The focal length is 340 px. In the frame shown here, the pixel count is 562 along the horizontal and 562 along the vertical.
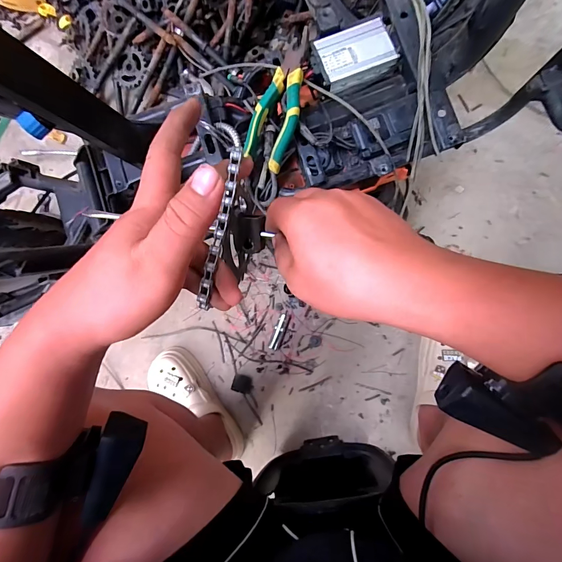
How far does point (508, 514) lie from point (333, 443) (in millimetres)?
502

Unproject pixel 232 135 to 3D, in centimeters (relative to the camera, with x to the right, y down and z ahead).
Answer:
(-6.8, -20.3, 47.6)

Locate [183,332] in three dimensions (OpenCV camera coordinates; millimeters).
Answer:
(-227, 120, 789)

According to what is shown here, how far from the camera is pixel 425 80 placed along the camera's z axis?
432mm

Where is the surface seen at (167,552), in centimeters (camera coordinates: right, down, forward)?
(-9.6, 22.9, 28.7)

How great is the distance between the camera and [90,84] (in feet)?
2.760

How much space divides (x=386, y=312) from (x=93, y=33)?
102.7cm

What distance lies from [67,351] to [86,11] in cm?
102.1

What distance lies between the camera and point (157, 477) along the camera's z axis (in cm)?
30.7

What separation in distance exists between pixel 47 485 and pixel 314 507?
0.345 metres

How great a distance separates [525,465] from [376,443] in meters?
0.526

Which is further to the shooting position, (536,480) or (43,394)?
(536,480)

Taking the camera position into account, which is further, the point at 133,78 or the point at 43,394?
the point at 133,78

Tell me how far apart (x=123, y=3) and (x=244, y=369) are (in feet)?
2.909

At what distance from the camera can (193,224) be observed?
0.173 m

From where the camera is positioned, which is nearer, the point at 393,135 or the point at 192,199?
the point at 192,199

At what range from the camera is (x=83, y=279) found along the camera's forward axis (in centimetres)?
18.8

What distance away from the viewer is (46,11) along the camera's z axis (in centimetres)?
91.3

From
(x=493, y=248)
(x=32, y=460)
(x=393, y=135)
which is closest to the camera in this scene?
(x=32, y=460)

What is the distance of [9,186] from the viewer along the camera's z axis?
22.28 inches

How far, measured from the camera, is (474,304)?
174 mm

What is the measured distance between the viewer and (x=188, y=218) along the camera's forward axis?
0.171 meters

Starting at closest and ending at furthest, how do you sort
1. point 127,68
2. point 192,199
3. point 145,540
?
point 192,199 < point 145,540 < point 127,68
